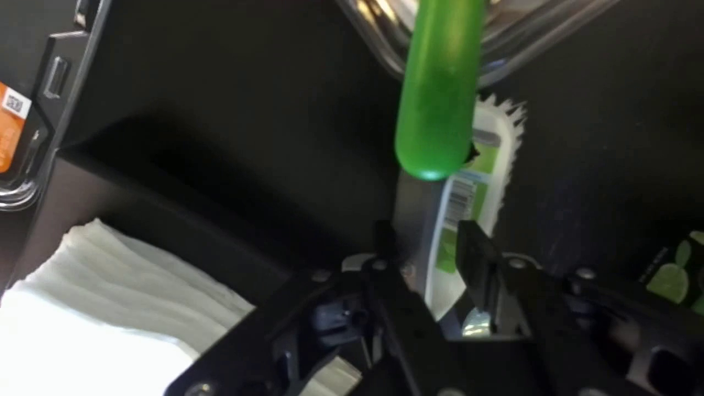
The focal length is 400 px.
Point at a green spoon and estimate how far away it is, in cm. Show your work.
Location: (436, 110)
Endpoints: (403, 84), (476, 92)
Apparent span = √((476 - 403)² + (92 - 84)²) = 73 px
Actual span ≈ 2.0 cm
Distance from the camera = focal length · actual span / apparent span = 400 · 2.0 / 73 = 11.0 cm
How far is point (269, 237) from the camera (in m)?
0.212
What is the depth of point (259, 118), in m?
0.202
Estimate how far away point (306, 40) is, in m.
0.185
